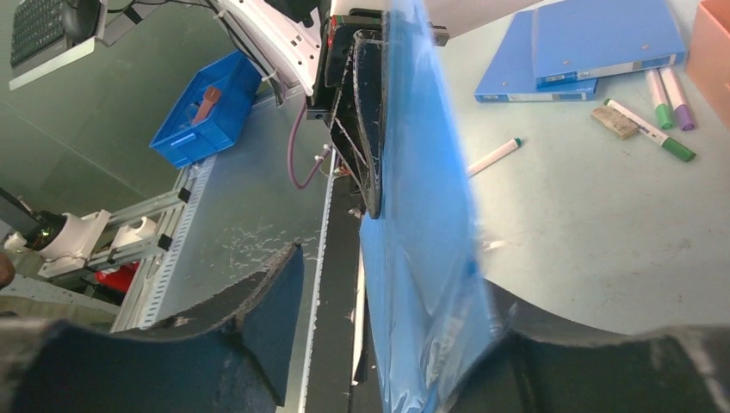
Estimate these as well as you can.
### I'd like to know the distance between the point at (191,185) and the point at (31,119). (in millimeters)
949 mm

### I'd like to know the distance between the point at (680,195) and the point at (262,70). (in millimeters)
806 mm

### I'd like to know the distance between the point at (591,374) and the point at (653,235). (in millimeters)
412 mm

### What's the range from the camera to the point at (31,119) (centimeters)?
Looks like 131.2 cm.

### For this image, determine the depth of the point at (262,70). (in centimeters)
86.1 cm or so.

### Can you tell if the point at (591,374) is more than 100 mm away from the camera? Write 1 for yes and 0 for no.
0

